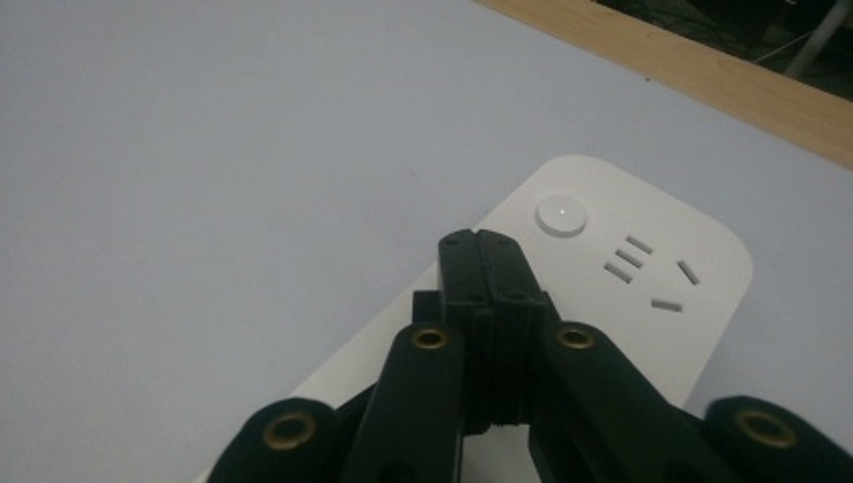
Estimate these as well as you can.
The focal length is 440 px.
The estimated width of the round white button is 1.5 cm.
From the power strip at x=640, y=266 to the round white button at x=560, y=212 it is 2.7 cm.
